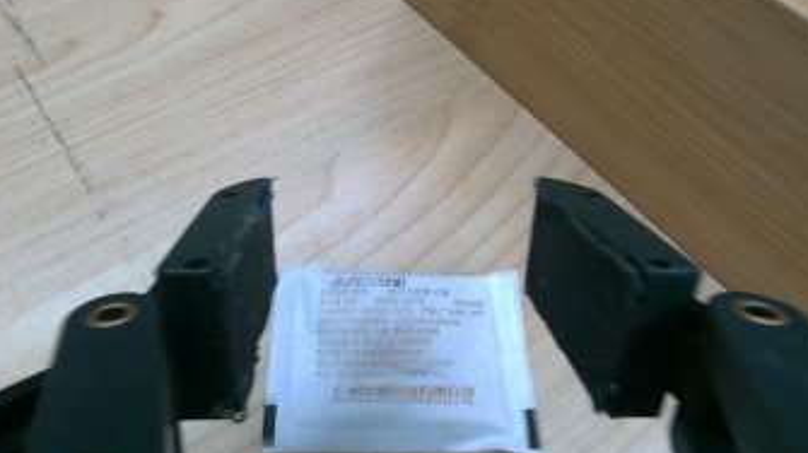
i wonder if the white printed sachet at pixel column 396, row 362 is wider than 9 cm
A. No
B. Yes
A. No
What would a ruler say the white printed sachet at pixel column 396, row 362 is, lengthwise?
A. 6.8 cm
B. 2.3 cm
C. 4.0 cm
A. 6.8 cm
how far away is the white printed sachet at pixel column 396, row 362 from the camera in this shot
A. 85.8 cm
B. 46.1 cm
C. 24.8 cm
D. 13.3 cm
D. 13.3 cm
